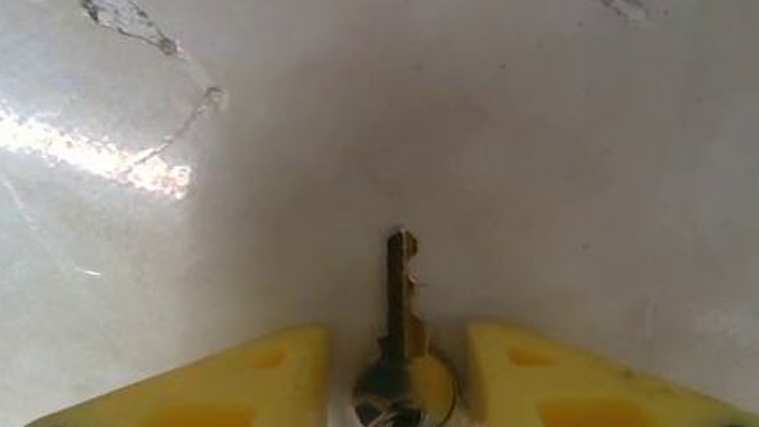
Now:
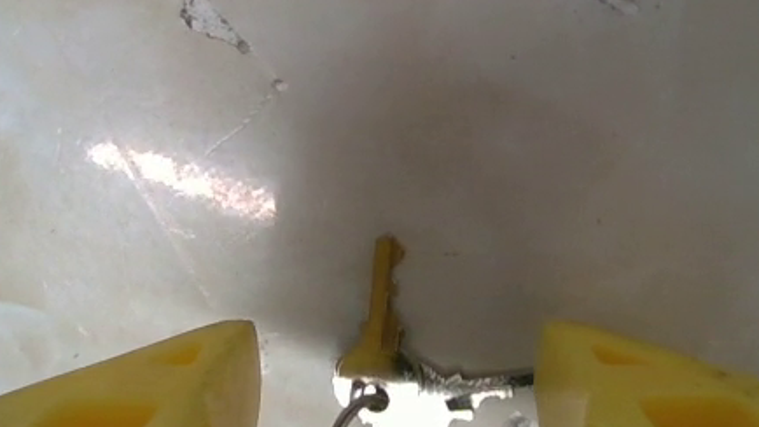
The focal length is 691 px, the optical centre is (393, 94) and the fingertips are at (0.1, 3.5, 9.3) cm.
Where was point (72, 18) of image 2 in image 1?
out of view
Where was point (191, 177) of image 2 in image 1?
[99, 205]
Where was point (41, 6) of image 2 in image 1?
out of view
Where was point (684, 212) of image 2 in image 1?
[673, 233]
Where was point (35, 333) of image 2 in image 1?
out of view
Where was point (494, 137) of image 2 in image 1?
[475, 155]
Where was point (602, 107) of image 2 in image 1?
[598, 123]
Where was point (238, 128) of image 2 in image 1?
[161, 146]
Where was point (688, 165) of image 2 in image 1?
[682, 184]
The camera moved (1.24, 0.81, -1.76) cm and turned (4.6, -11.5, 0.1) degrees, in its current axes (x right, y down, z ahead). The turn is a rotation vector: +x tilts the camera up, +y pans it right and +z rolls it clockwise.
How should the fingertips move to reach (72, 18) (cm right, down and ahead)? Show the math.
Match in image 1: out of view, so can't triangulate
Depth by eye ≈ 10.6 cm
Right of the camera = (x - centre x) · depth / focal length = (72 - 393) · 10.6 / 691 = -4.9 cm
Down from the camera = (y - centre y) · depth / focal length = (18 - 94) · 10.6 / 691 = -1.2 cm
Offset = (right, down, depth) - fingertips = (-4.9, -1.2, 10.6) - (0.1, 3.5, 9.3) = (-5.0, -4.7, 1.3) cm
Between the fingers? no
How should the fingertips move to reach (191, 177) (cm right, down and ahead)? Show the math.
Match in image 1: (99, 205)
Lens distortion: small
Corrected for the turn = (99, 205) rotated by (-4.6, 11.5, -0.1) degrees = (249, 255)
Shift in y = 255 - 177 = 78 px
Pixels from centre = 255 - 94 = 161 px
Depth = (focal length · move down - pixels from centre · move ahead) / shift = (691 · 0.81 - 161 · (-1.76)) / 78 = (559.71 - (-283.36)) / 78 = 843.07 / 78 = 10.8 cm
Right of the camera = (x - centre x) · depth / focal length = (191 - 393) · 10.8 / 691 = -3.2 cm
Down from the camera = (y - centre y) · depth / focal length = (177 - 94) · 10.8 / 691 = 1.3 cm
Offset = (right, down, depth) - fingertips = (-3.2, 1.3, 10.8) - (0.1, 3.5, 9.3) = (-3.3, -2.2, 1.5) cm
Between the fingers? no
